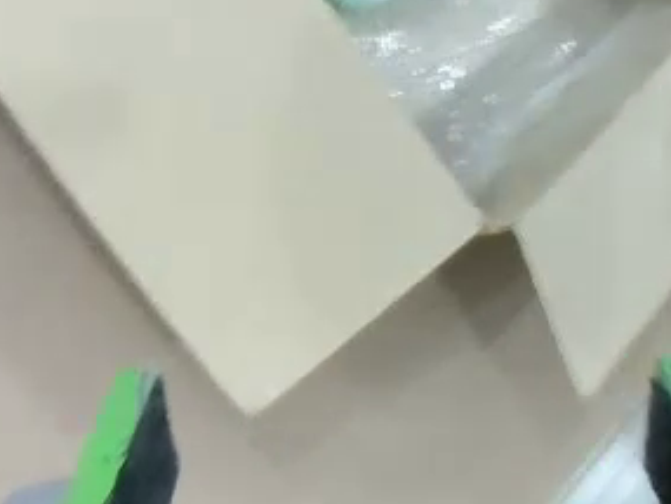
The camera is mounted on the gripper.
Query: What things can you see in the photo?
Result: An open cardboard box with its flaps out, clear plastic, a plain light brown surface, and green and black gripper tips.
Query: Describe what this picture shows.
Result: A blurry, tilted view from above of an open cardboard box with clear plastic inside, resting on a light brown surface, with green and black gripper tips at the lower edges.
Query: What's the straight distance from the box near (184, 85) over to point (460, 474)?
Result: 273 mm
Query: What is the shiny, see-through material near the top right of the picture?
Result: Clear plastic wrapping
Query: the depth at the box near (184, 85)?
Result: 328 mm
